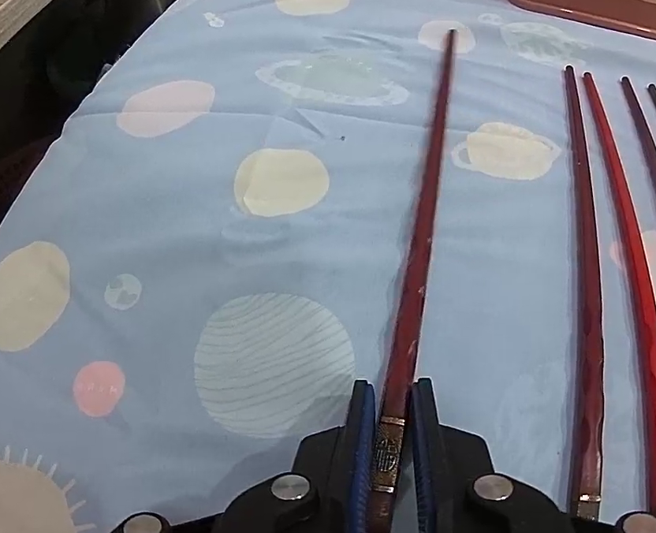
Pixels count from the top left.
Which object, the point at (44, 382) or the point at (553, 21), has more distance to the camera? The point at (553, 21)
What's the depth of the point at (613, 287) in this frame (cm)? 14.1 centimetres
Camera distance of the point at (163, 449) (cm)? 12.7 centimetres
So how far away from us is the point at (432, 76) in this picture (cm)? 20.8 centimetres
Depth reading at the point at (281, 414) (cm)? 13.0 centimetres
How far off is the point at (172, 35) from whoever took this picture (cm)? 25.3 centimetres
